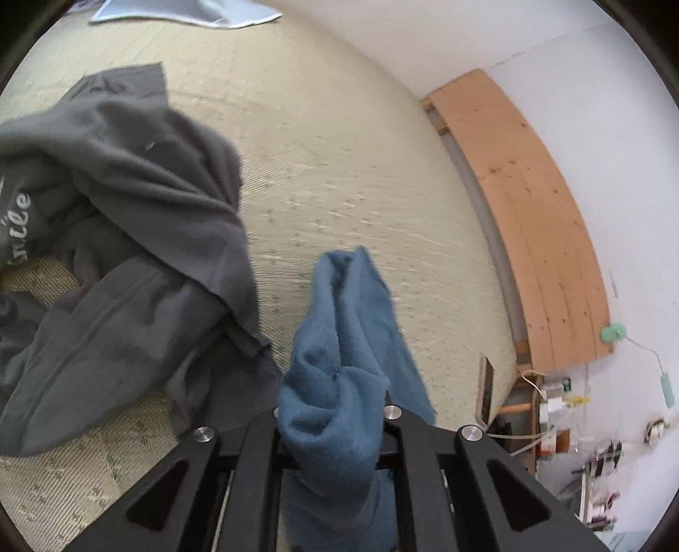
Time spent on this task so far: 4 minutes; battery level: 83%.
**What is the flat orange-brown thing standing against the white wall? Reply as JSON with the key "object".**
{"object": "wooden headboard"}

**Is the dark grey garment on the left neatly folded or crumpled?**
The dark grey garment is crumpled.

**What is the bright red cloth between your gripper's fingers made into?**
The cloth between my gripper's fingers is blue, not red, and it is just bunched up.

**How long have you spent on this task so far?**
I have spent 4 minutes on this task so far.

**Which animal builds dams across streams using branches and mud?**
The beaver

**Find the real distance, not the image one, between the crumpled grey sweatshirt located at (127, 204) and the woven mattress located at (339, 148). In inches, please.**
14.4 in

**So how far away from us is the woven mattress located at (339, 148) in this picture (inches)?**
15.6 in

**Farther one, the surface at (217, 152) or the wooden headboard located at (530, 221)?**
the wooden headboard located at (530, 221)

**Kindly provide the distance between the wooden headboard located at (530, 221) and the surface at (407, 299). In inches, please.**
34.3 in

